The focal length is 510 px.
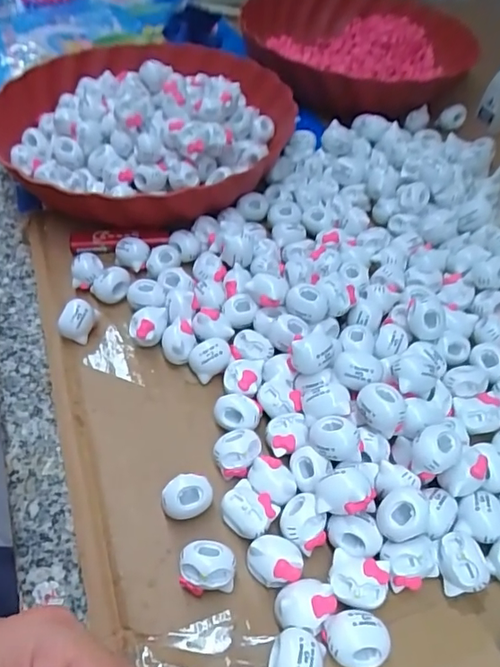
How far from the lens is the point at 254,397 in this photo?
29.0 cm

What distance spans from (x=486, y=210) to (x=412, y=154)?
2.98 inches

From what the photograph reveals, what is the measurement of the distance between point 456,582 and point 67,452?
20.8 cm

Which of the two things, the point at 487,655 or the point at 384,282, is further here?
the point at 384,282

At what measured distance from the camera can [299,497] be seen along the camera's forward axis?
25.1 cm

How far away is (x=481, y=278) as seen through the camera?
34.4cm

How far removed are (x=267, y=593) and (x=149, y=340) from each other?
0.16 meters

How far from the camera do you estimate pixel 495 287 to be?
34.5 centimetres

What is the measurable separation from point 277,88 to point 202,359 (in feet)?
0.90

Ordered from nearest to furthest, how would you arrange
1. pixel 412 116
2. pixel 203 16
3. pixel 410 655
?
pixel 410 655, pixel 412 116, pixel 203 16

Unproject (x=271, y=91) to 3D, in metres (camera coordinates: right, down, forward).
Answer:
(0.018, -0.208, 0.459)

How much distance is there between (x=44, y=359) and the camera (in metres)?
0.32

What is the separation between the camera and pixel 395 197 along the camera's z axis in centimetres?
40.7

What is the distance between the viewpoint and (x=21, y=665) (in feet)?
0.53

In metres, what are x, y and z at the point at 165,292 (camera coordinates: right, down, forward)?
(-0.055, -0.026, 0.331)

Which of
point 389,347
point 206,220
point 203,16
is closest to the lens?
point 389,347

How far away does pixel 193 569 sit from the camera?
0.728ft

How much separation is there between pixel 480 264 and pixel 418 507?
0.19 metres

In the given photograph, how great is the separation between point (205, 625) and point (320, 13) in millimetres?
664

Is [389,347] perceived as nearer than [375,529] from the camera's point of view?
No

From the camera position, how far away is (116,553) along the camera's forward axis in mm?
241

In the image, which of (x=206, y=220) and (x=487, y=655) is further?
(x=206, y=220)

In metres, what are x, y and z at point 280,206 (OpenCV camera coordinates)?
(0.022, -0.095, 0.398)
